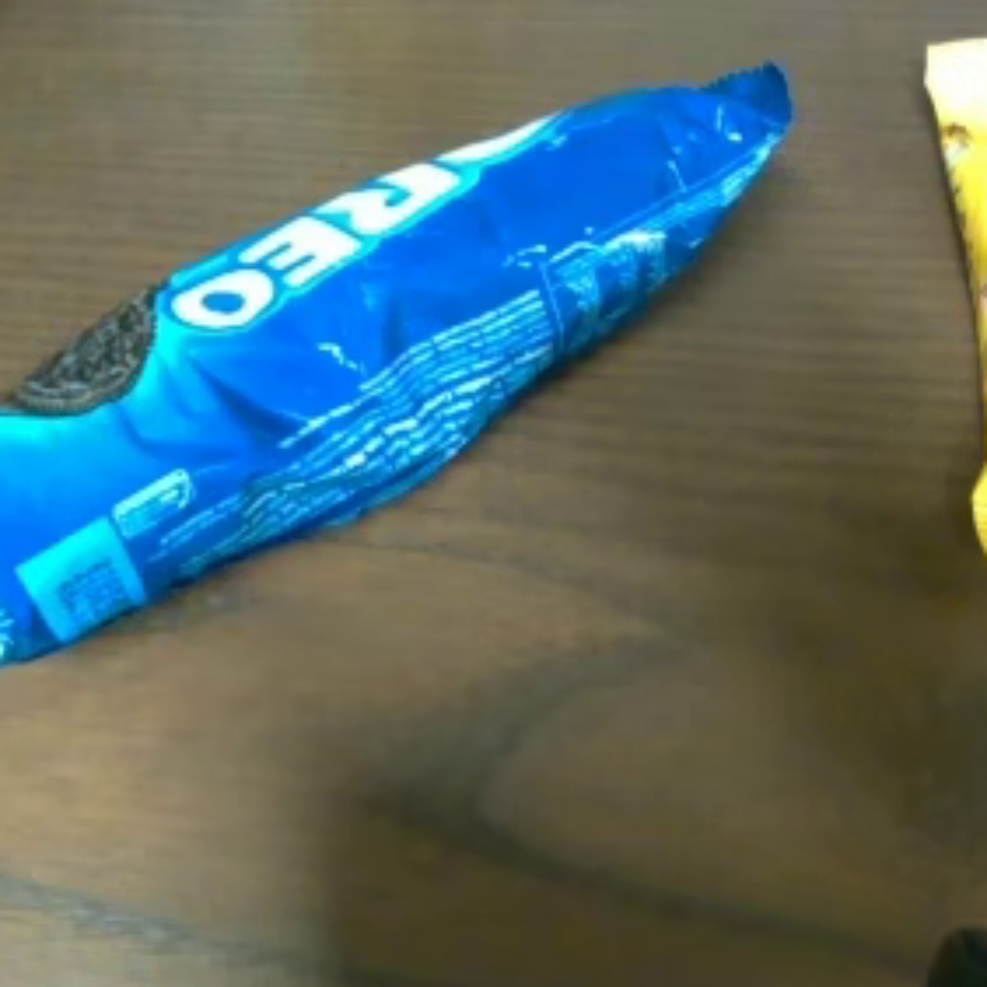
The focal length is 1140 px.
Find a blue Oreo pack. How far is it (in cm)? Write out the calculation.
Position in the image: (278, 390)
Edges: (273, 230), (404, 493)
Size in the image = sqrt((404 - 273)^2 + (493 - 230)^2) = 294 px
Real size ≈ 5.3 cm
Depth = focal length * real size / size in the image = 1140 * 5.3 / 294 = 20.6 cm
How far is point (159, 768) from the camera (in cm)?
20.4
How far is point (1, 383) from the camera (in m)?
0.238
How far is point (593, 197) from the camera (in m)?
0.200
